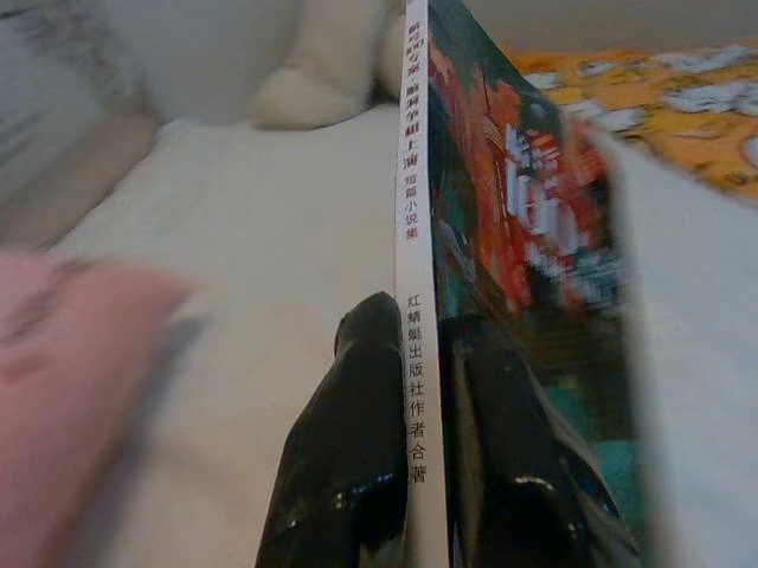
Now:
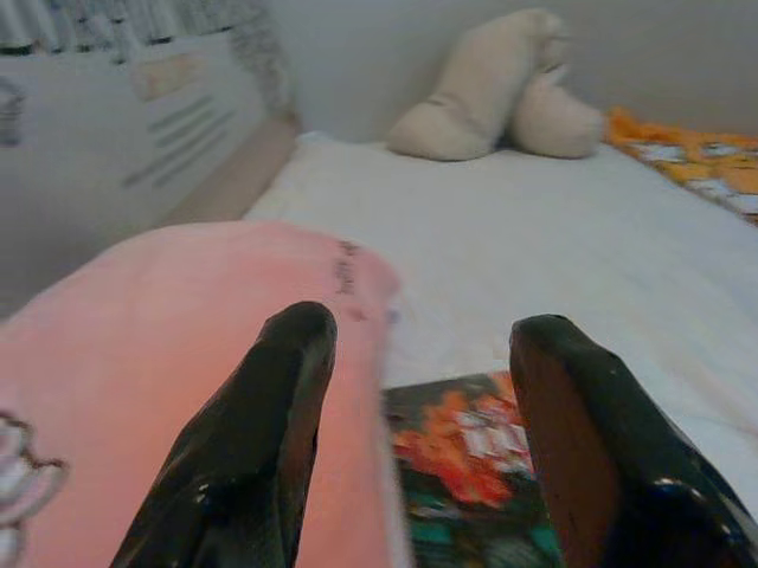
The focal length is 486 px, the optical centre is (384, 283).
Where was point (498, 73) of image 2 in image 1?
[349, 23]
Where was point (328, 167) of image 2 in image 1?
[179, 158]
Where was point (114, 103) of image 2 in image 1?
out of view
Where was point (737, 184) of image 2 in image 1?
[609, 101]
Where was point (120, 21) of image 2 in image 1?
out of view
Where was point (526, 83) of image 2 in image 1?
[383, 28]
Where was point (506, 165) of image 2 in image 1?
[372, 121]
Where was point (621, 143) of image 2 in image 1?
hidden
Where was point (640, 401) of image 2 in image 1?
on the gripper
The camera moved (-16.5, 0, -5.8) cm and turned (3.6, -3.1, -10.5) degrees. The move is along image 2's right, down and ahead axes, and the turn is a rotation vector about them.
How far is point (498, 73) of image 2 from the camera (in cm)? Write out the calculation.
Same point in image 1: (349, 23)
Lens distortion: small
Without the rotation = (349, 23) rotated by (-3.6, 3.1, 10.5) degrees = (420, 61)
Shift in x = 420 - 498 = -78 px
Pixels from centre = 420 - 384 = 36 px
Depth = (focal length * move right - pixels from centre * move ahead) / shift = (486 * (-16.5) - 36 * (-5.8)) / (-78) = (-8019 - (-208.8)) / (-78) = -7810.2 / (-78) = 100.1 cm
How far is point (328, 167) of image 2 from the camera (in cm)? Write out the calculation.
Same point in image 1: (179, 158)
Lens distortion: small
Without the rotation = (179, 158) rotated by (-3.6, 3.1, 10.5) degrees = (234, 161)
Shift in x = 234 - 328 = -94 px
Pixels from centre = 234 - 384 = -150 px
Depth = (focal length * move right - pixels from centre * move ahead) / shift = (486 * (-16.5) - (-150) * (-5.8)) / (-94) = (-8019 - 870) / (-94) = -8889 / (-94) = 94.6 cm
